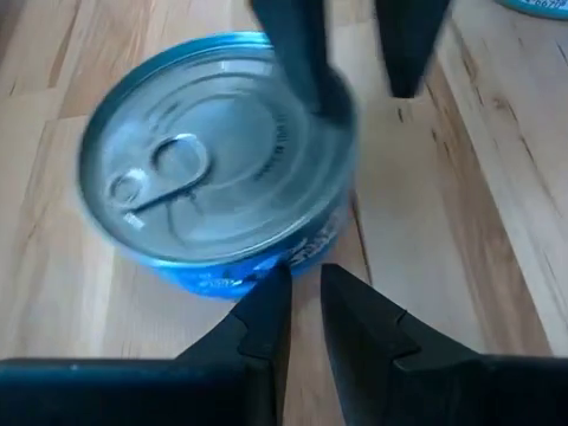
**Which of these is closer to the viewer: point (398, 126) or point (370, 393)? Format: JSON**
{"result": "point (370, 393)"}

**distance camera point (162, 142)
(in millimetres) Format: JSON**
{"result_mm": 116}

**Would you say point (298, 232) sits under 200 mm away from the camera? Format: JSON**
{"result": true}

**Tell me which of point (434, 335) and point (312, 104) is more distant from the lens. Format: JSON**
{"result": "point (312, 104)"}

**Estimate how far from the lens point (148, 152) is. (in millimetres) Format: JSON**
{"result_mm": 116}

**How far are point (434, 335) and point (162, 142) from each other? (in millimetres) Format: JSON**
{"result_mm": 91}

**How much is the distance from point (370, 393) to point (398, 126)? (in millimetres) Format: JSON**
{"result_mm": 106}

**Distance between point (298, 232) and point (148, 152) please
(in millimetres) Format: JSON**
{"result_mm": 53}

